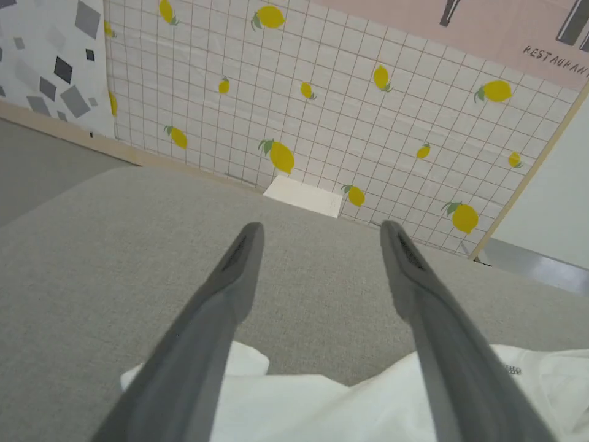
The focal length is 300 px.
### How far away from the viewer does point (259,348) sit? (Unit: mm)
approximately 243 mm

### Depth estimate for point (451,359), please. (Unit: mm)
approximately 63 mm

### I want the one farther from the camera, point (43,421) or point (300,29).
point (300,29)

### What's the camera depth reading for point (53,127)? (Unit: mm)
approximately 1085 mm

